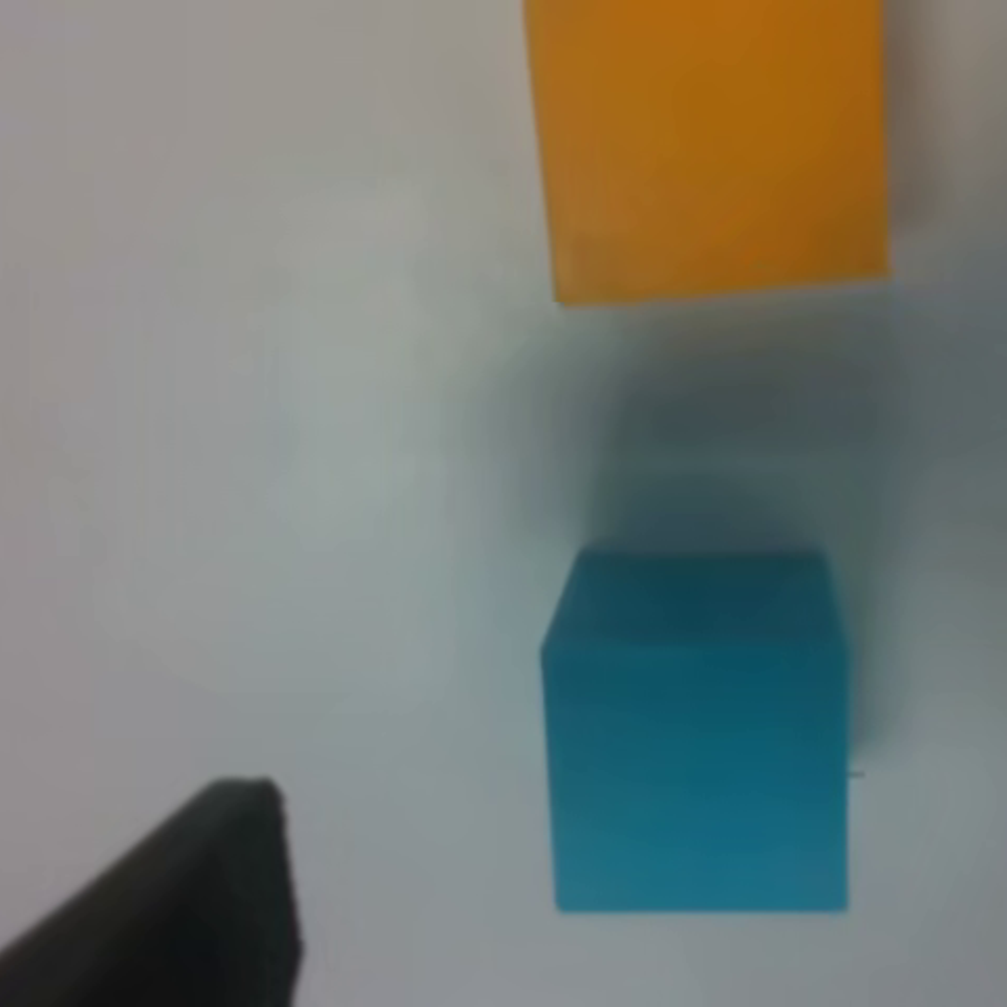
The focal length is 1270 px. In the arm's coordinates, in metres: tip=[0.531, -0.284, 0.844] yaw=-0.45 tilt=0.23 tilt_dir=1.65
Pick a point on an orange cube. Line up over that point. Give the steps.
Orange cube: at (703, 139)
Going straight down, the gripper lands at: (685, 655)
Offset right in the image ≈ 0.002 m
Offset up in the image ≈ 0.065 m
Image right, in the arm's axes = (cos(yaw), sin(yaw)) = (cos(-0.45), sin(-0.45)) = (0.900, -0.435)
Image up, in the arm's axes = (-sin(yaw), cos(yaw)) = (0.435, 0.900)
Move = offset right * image right + offset up * image up = 0.002 * (0.900, -0.435) + 0.065 * (0.435, 0.900) = (0.030, 0.058) m
Target = tip + move = (0.531, -0.284) + (0.030, 0.058) = (0.561, -0.226) m
Distance to move = sqrt(0.030^2 + 0.058^2) = 0.065 m
Lined up to begin with (within 0.02 m)? 0.065 >= 0.02, so no
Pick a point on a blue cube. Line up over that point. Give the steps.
Blue cube: at (695, 726)
Going straight down, the gripper lands at: (685, 655)
Offset right in the image ≈ 0.002 m
Offset up in the image ≈ -0.010 m
Image right, in the arm's axes = (cos(yaw), sin(yaw)) = (cos(-0.45), sin(-0.45)) = (0.900, -0.435)
Image up, in the arm's axes = (-sin(yaw), cos(yaw)) = (0.435, 0.900)
Move = offset right * image right + offset up * image up = 0.002 * (0.900, -0.435) + (-0.010) * (0.435, 0.900) = (-0.003, -0.010) m
Target = tip + move = (0.531, -0.284) + (-0.003, -0.010) = (0.528, -0.294) m
Distance to move = sqrt((-0.003)^2 + (-0.010)^2) = 0.010 m
Lined up to begin with (within 0.02 m)? 0.010 < 0.02, so yes
